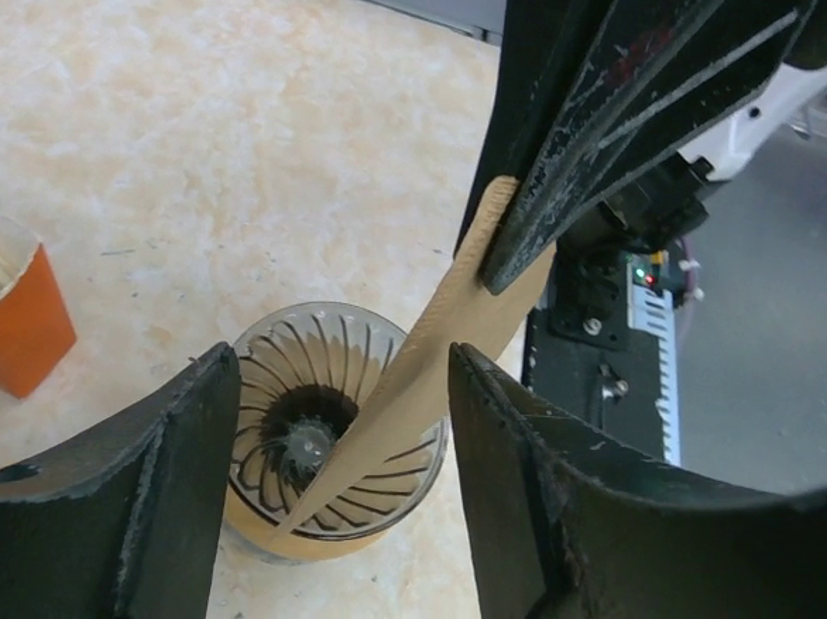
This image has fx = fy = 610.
forward distance from the jaw tips along the tool axis to the brown paper coffee filter at <472, 316> - 1cm
depth reading for the box at <6, 336> - 34cm
the brown paper coffee filter at <472, 316> left-right relation to gripper - Right
the box at <6, 336> lateral side vs the fingertips - Left
